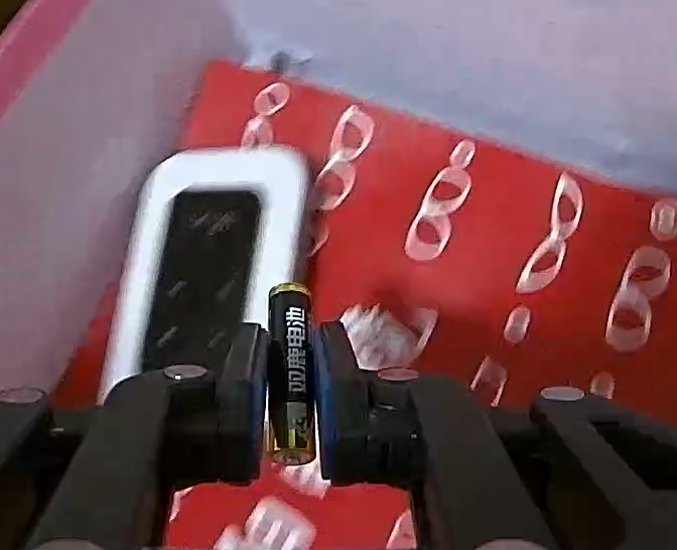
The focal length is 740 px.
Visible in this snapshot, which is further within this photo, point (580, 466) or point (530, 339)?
point (530, 339)

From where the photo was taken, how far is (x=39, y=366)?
9.62 inches

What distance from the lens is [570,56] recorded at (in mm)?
190

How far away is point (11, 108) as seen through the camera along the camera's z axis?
0.202 m

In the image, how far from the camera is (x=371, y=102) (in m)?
0.253

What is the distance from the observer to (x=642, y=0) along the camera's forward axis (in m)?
0.159

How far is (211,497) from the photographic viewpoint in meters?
0.222

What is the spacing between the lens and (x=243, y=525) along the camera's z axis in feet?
0.707

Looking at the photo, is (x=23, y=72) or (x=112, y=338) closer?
(x=23, y=72)

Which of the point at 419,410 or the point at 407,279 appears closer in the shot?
the point at 419,410

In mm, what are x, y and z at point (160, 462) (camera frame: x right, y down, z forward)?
(-19, 21, 79)

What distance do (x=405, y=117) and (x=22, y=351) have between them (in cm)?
15.1

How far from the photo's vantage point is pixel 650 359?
0.193 metres

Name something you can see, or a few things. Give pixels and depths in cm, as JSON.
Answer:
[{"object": "black battery", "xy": [290, 364], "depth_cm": 13.4}, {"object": "router", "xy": [212, 258], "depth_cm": 24.3}]

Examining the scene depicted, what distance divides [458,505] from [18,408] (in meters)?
0.054

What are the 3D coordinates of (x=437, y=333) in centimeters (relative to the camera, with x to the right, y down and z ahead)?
(3.0, 1.8, 22.5)

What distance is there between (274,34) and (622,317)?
0.151 m

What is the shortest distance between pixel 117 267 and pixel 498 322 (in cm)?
13.6
